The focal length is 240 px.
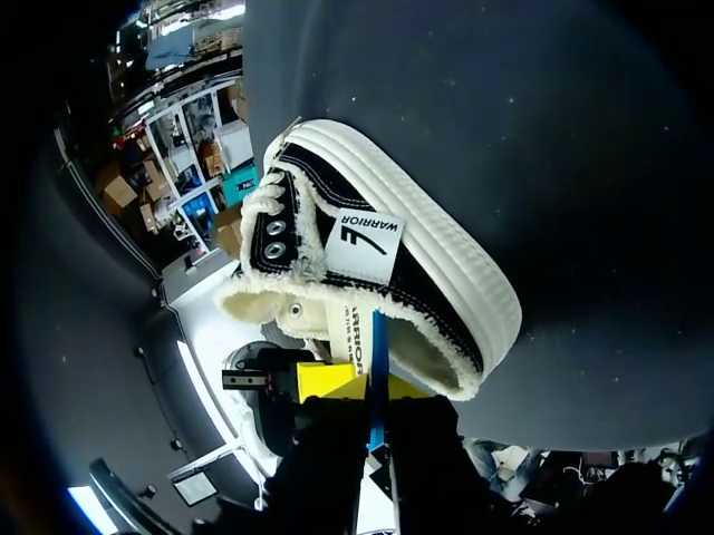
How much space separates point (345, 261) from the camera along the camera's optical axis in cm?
10.8

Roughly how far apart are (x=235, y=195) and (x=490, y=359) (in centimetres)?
175.6

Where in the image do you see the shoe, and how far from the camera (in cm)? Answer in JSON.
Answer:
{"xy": [446, 269], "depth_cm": 10.7}

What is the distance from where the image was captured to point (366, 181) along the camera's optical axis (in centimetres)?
12.4

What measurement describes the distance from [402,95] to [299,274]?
0.11 m

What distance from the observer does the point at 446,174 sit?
0.352 ft

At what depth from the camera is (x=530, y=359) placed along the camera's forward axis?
4.47 inches

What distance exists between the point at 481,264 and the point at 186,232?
352.9 cm

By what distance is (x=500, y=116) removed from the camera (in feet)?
0.21

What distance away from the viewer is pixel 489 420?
0.604ft

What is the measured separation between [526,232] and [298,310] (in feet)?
0.51

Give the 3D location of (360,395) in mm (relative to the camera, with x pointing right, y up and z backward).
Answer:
(-5, -44, -86)

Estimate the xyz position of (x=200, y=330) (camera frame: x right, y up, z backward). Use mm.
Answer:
(-2634, -697, -2827)

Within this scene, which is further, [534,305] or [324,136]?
[324,136]

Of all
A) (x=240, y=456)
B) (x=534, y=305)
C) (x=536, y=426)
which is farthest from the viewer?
(x=240, y=456)

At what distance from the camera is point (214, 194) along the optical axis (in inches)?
89.20

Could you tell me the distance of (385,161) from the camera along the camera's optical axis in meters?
0.13

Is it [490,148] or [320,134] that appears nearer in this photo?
[490,148]
